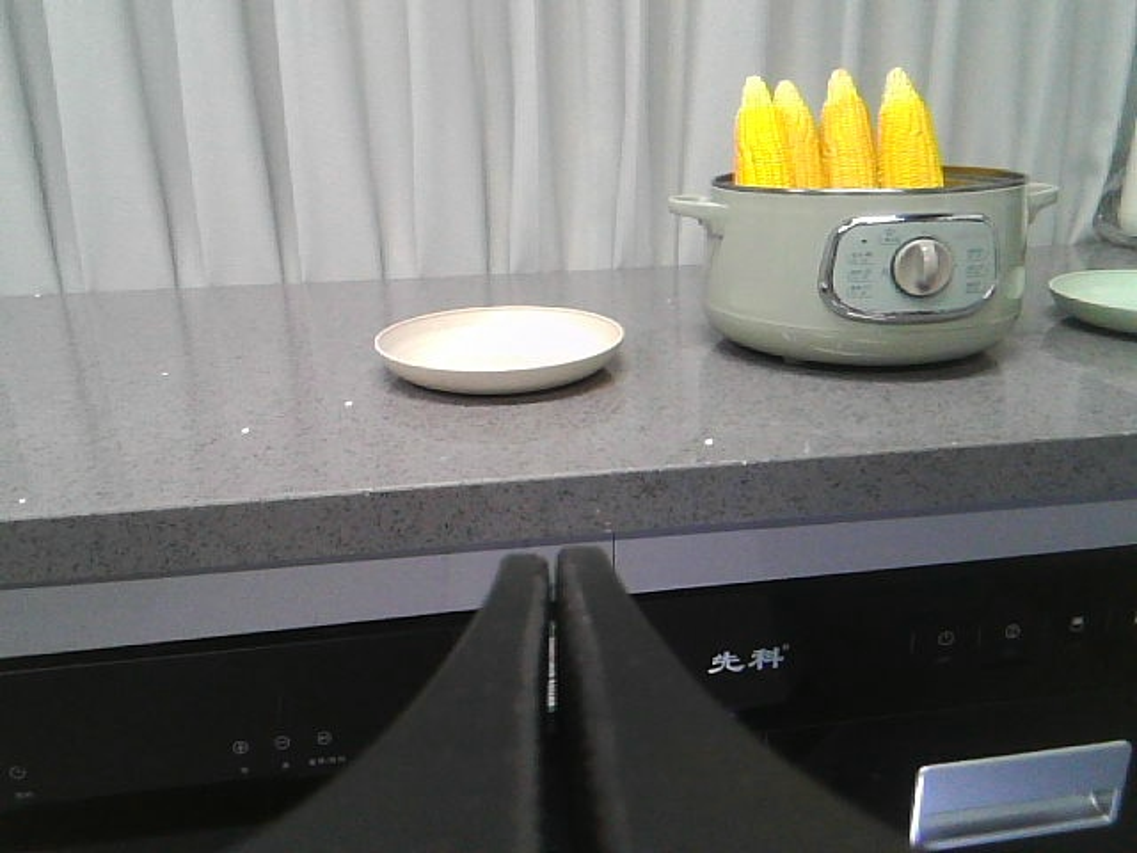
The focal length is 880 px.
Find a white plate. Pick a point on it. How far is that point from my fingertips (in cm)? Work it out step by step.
Where the fingertips would meet: at (549, 611), depth ≈ 12.0 cm
White plate: at (510, 347), depth ≈ 74.4 cm
Forward = object depth - fingertip depth = 74.4 - 12.0 = 62.4 cm
Right of the fingertips ≈ -3.1 cm
Down from the fingertips ≈ -6.7 cm
Distance = √(forward² + right² + down²) = √(62.4² + (-3.1)² + (-6.7)²) = 62.8 cm
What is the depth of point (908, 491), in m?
0.531
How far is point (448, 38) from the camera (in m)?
1.020
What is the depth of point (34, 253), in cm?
104.0
